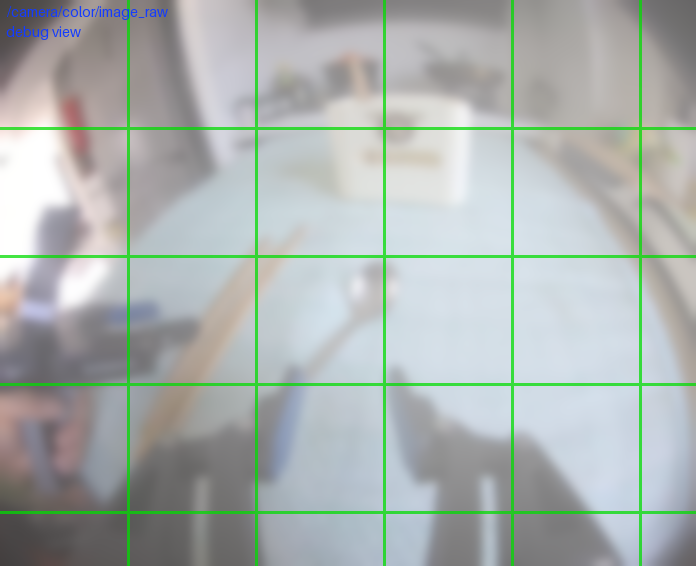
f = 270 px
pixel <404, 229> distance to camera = 9.9 inches.
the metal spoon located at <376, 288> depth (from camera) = 7.1 inches.
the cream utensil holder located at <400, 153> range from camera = 10.0 inches.
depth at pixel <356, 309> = 7.4 inches.
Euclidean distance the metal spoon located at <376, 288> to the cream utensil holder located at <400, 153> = 6.8 inches.
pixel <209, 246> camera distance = 11.8 inches.
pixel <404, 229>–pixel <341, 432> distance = 7.6 inches.
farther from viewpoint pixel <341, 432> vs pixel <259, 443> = Pixel <341, 432>.
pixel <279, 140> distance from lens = 26.6 inches.
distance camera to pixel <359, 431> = 5.3 inches.
